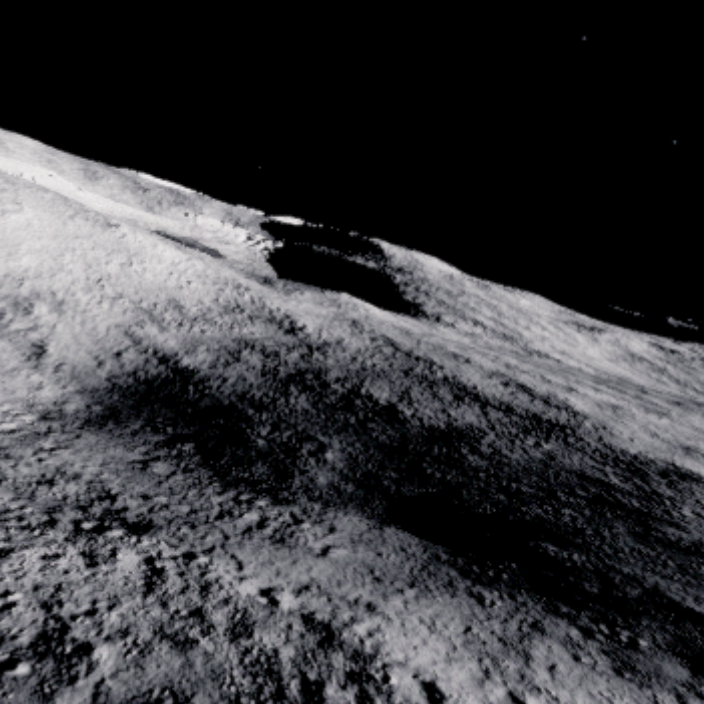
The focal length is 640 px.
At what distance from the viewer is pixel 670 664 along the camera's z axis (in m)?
24.2

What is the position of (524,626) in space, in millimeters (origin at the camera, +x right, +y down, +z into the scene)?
(7195, 11479, 26121)

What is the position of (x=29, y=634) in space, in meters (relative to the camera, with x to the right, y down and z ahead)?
(-8.62, 7.63, 17.19)

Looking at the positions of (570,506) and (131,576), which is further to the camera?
(570,506)

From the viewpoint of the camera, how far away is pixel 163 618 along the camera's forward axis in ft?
66.7

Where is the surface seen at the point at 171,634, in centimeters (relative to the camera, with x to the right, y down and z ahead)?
(-541, 859, 1925)

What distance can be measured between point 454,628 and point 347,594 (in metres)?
4.62

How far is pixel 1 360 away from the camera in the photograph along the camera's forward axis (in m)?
62.3

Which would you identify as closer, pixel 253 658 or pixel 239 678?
pixel 239 678

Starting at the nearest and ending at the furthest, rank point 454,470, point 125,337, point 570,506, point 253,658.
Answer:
point 253,658, point 570,506, point 454,470, point 125,337

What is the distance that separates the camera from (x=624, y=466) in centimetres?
6486

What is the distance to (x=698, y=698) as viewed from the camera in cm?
2165

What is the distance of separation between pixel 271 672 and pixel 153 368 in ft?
188

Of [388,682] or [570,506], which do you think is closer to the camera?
[388,682]

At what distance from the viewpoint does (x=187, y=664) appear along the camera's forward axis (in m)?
17.5

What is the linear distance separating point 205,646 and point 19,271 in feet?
240

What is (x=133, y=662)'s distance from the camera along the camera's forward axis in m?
16.9

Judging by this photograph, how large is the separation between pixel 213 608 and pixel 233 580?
3.58 metres

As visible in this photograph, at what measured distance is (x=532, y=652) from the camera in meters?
23.4

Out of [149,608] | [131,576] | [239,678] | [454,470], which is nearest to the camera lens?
[239,678]

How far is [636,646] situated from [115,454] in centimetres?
3541

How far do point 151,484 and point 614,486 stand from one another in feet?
128

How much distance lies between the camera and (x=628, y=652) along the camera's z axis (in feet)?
81.6
